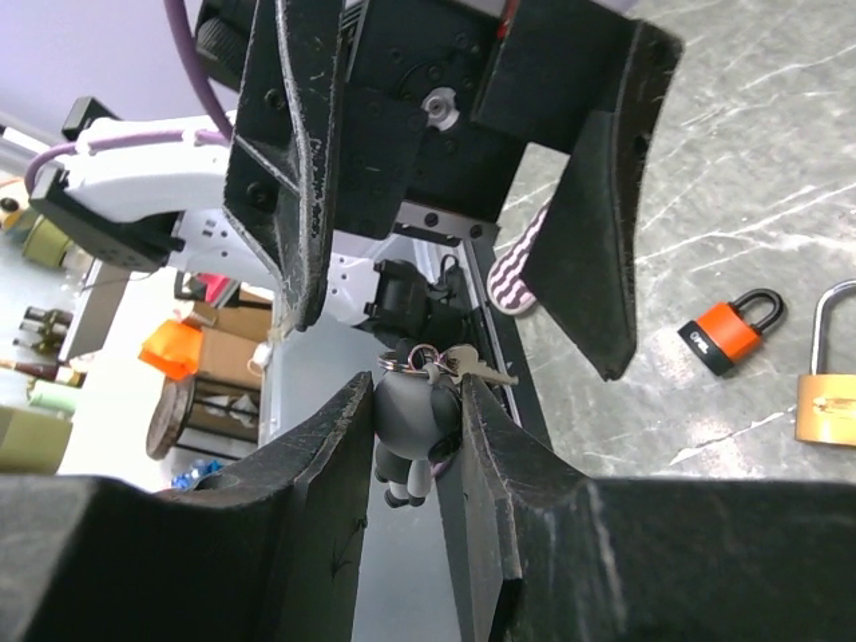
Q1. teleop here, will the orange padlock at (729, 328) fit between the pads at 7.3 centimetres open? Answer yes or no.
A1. Yes

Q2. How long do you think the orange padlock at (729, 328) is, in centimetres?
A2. I make the orange padlock at (729, 328) about 7.3 centimetres.

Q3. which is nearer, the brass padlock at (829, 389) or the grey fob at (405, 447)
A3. Pretty sure it's the grey fob.

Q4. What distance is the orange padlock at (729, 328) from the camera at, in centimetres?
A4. About 39.6 centimetres from the camera.

